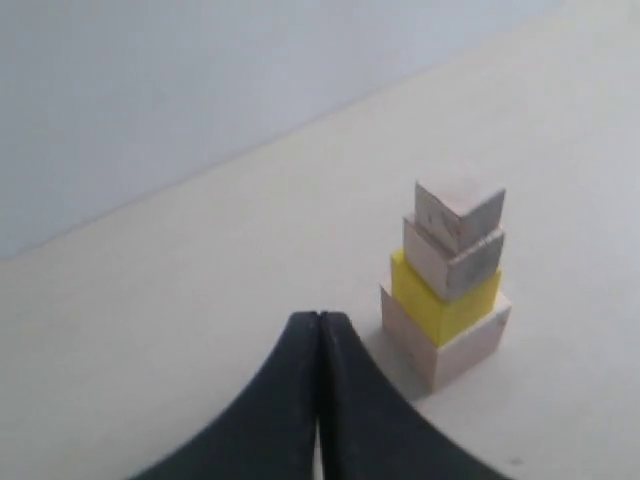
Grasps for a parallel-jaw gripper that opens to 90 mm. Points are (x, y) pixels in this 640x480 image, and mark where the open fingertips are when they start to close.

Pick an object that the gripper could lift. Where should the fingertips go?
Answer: [[401, 196], [518, 213]]

